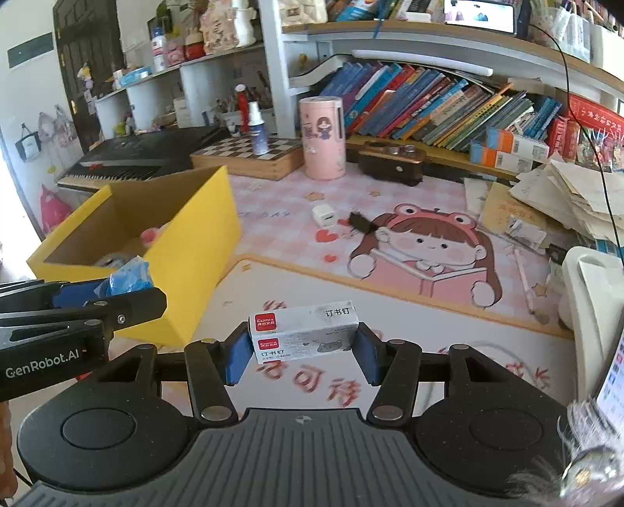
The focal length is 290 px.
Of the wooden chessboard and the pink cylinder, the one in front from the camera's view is the pink cylinder.
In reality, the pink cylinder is 3 inches wide.
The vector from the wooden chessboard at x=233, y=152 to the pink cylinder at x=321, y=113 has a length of 10 inches.
